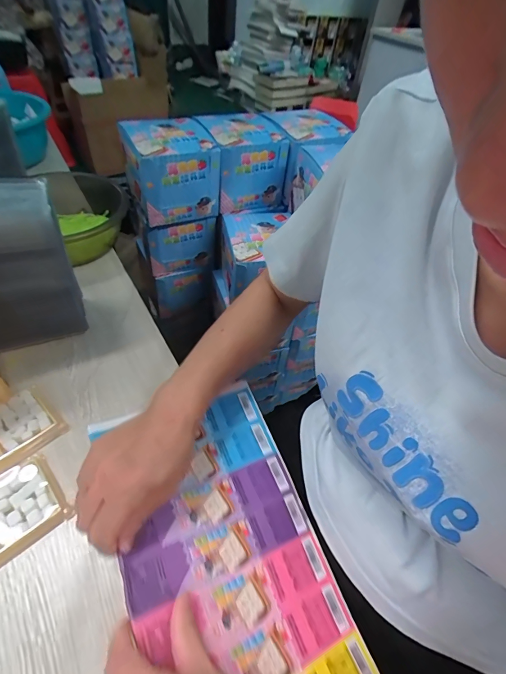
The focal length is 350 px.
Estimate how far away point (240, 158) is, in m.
0.664
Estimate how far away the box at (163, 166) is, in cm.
67.7
